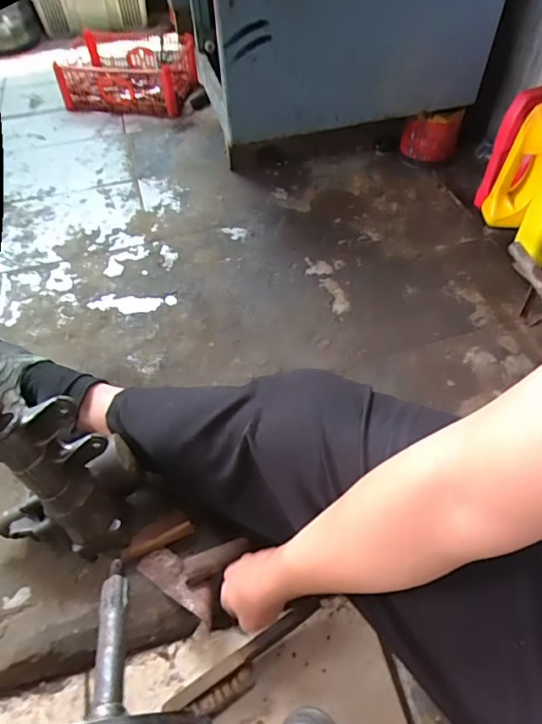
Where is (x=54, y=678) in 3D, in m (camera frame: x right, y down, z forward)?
(-0.290, 0.424, 0.644)

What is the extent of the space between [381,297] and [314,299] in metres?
0.144

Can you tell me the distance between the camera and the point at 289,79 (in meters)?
1.003

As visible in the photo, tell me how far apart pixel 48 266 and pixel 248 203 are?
1.651ft

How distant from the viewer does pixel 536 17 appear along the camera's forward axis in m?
1.140

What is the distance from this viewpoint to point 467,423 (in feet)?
1.183

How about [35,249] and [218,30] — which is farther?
[35,249]

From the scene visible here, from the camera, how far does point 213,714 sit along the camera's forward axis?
60.4 centimetres

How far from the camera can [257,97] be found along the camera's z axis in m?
1.017

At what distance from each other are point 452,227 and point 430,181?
169 mm

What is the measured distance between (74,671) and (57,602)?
0.092 metres

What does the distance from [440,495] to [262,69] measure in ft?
3.048

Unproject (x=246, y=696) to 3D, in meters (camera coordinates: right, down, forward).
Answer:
(-0.033, 0.438, 0.631)

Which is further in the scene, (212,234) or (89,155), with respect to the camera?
(89,155)

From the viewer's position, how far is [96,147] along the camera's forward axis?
1381 millimetres

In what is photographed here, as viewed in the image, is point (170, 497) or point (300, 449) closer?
point (300, 449)

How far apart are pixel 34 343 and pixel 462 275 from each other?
935 millimetres

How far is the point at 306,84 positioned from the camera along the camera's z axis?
1.028 m

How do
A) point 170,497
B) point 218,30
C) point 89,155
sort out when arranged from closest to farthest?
point 170,497 < point 218,30 < point 89,155

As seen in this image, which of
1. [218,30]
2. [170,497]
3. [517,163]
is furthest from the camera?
[517,163]

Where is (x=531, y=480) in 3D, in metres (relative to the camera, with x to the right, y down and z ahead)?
(0.166, 0.076, 0.307)

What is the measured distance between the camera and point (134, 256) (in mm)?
1134

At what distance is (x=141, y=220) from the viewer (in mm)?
1199
